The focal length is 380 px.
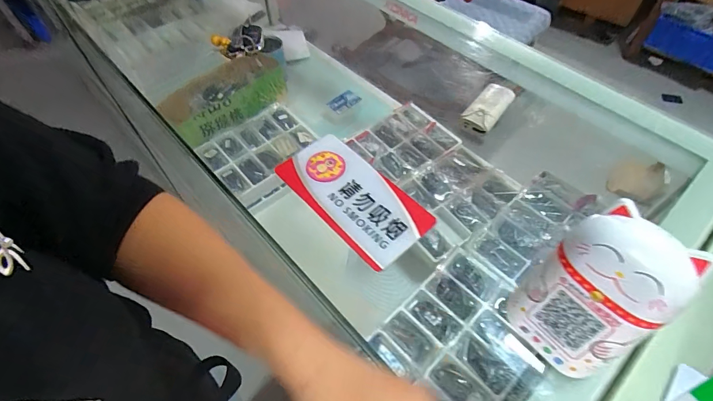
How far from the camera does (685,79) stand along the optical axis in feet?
6.211

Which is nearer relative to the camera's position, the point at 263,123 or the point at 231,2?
the point at 263,123

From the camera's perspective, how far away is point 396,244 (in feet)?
1.438

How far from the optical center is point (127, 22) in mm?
922

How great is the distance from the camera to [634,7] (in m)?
2.173

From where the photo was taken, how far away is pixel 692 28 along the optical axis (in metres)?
1.735

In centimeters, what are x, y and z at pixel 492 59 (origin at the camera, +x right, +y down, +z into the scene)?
(23.3, -24.2, 65.4)

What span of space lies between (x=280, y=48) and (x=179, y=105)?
29.7cm

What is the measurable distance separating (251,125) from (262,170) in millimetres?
135

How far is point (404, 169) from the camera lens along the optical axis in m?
0.820

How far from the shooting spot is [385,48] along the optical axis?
175.7 cm

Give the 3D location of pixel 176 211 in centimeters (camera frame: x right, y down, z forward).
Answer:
(-14.2, 0.8, 30.2)

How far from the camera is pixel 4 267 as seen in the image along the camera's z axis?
0.187 meters

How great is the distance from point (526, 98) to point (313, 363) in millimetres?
1869

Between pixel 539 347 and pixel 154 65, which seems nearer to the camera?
pixel 539 347

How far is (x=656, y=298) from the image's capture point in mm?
290

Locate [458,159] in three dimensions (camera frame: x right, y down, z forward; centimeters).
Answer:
(21.6, -8.8, 81.5)

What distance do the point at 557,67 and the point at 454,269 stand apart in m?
0.363

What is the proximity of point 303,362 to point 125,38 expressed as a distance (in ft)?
3.169

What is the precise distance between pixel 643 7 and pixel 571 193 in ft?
6.851

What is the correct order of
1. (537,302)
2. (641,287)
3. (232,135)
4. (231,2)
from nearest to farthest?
(641,287), (537,302), (232,135), (231,2)

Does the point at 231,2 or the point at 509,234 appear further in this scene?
the point at 231,2

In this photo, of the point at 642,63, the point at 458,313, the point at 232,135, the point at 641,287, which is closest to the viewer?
the point at 641,287
